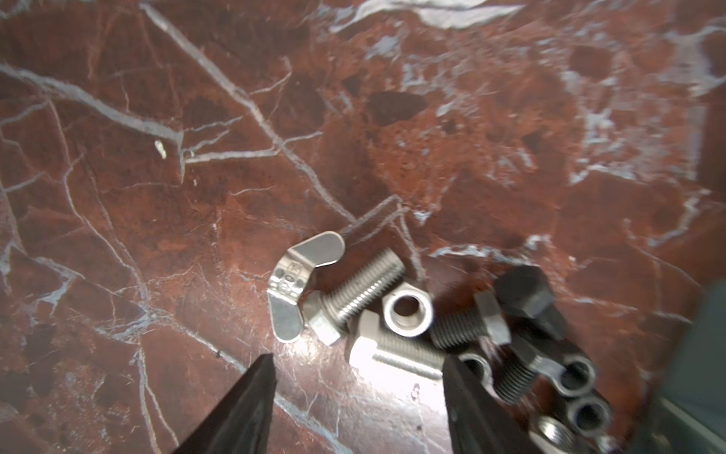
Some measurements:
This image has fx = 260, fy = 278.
Taking horizontal pixel position as a number rising toward the right, does the black screw at pixel (x=526, y=298) score higher than the silver screw at pixel (x=365, y=291)? Format: JSON
Answer: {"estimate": "yes"}
If someone who confuses left with right were asked to point at the object on the left here, which would they point at, the black screw at pixel (x=526, y=298) or the wing nut at pixel (x=291, y=282)? Format: JSON
Answer: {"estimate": "the black screw"}
Seen from in front of a backlit sign showing this photo, does the silver nut at pixel (x=408, y=313) appear to the right or left of the wing nut at pixel (x=291, y=282)? Format: JSON
Answer: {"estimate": "right"}
